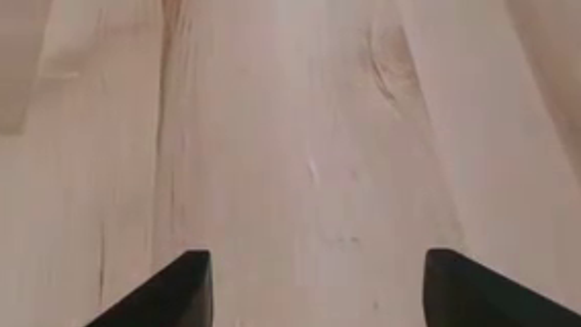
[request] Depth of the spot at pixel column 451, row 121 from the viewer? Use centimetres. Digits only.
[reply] 22.8
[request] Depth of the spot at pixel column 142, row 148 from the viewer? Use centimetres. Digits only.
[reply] 21.8
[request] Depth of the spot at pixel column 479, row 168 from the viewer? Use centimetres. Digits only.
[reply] 21.5
